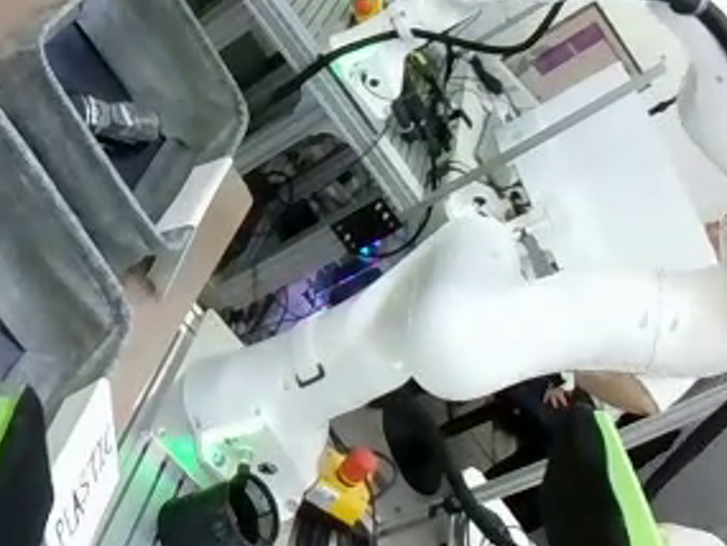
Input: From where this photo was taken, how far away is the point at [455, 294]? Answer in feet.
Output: Approx. 2.8 ft
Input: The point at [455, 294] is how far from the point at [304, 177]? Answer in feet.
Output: Approx. 5.1 ft
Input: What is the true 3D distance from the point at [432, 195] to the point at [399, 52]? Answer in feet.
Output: Approx. 1.1 ft
